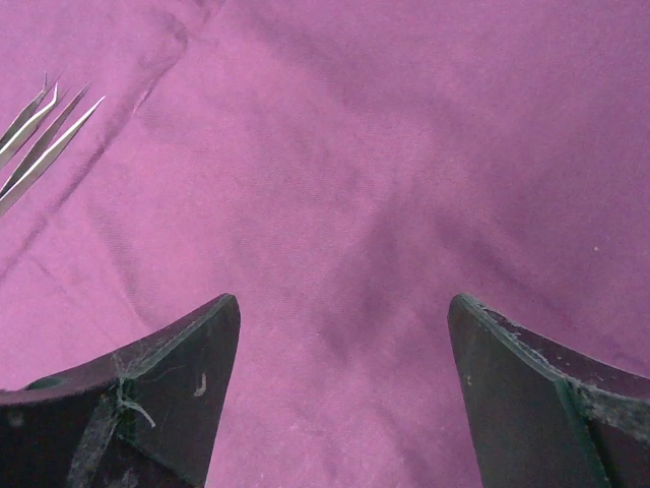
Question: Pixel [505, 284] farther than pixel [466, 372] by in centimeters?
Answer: 10.1 centimeters, approximately.

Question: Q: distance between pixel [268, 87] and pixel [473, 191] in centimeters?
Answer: About 13.9 centimeters.

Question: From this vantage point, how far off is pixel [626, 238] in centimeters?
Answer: I'd say 21.5 centimeters.

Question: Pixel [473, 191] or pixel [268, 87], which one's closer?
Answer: I'd say pixel [473, 191].

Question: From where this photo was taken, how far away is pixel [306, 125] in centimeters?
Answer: 26.5 centimeters or so.

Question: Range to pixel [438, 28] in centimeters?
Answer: 25.1 centimeters.

